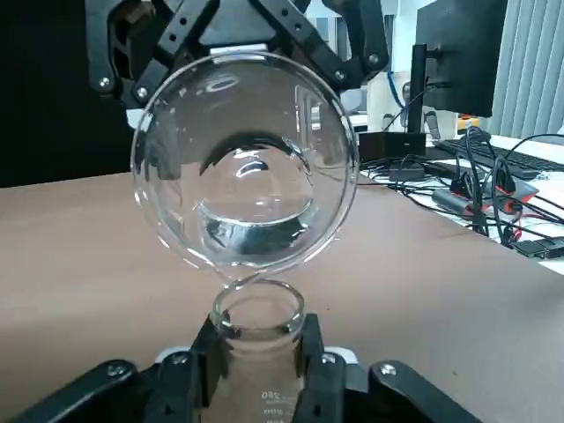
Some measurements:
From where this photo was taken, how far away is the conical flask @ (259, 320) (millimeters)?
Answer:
Approximately 147 mm.
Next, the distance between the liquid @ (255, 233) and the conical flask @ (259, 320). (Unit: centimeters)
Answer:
About 4.9 cm, straight-line.
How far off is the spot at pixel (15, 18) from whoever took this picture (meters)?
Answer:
0.975 m, roughly.
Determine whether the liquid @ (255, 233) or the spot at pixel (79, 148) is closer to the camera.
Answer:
It's the liquid @ (255, 233).
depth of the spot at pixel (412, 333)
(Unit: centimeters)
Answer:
34.7 cm or so.
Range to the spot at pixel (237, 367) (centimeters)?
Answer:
The depth is 13.2 cm.
